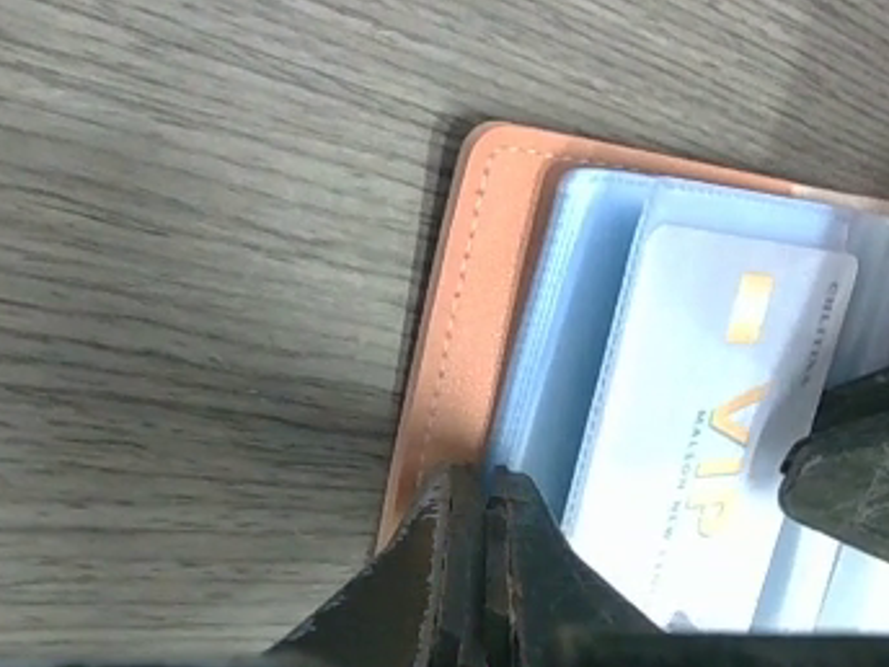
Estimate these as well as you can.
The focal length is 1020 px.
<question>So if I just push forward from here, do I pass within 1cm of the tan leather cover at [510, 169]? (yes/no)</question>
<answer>No</answer>
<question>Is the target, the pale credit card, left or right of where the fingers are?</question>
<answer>Right</answer>
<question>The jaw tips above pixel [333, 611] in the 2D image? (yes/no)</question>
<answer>Yes</answer>
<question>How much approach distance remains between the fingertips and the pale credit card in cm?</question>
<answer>2.7cm</answer>
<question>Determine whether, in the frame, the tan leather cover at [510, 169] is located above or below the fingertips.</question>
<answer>Above</answer>
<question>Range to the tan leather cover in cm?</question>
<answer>14.0cm</answer>
